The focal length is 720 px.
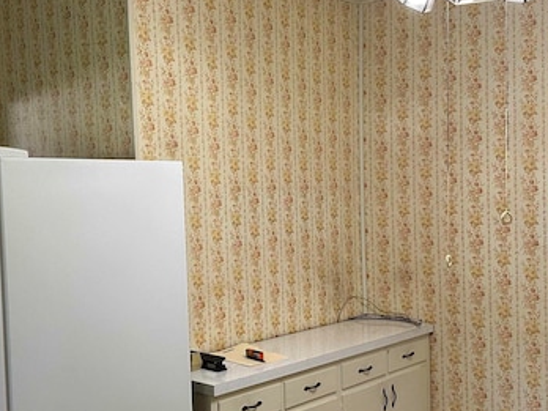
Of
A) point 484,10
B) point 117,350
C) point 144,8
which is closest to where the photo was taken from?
point 117,350

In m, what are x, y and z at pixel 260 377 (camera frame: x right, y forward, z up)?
(-0.05, 2.77, -0.67)

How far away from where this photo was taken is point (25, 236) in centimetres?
202

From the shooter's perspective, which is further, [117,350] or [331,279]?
[331,279]

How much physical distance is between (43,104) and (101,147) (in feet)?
1.59

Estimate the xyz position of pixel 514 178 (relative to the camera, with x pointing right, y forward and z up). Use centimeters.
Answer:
(113, 354, 12)

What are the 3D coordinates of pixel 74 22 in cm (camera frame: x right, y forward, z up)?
(-86, 307, 79)

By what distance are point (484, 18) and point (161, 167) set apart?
6.53 ft

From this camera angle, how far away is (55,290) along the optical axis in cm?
209

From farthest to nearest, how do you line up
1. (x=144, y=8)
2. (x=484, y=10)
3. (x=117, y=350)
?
(x=484, y=10), (x=144, y=8), (x=117, y=350)

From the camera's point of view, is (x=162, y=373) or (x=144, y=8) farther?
(x=144, y=8)

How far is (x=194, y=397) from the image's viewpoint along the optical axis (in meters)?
2.66

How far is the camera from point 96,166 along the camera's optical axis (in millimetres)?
2213

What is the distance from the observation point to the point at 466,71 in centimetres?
368

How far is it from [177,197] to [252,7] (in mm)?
1328

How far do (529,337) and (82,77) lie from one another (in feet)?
7.83

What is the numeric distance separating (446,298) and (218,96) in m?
1.59

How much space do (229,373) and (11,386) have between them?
0.97 metres

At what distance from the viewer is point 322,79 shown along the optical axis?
382 centimetres

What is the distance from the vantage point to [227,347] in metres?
3.24

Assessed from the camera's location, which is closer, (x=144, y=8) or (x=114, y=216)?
(x=114, y=216)

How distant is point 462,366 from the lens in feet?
12.2

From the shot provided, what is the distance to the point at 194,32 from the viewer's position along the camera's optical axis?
3114mm
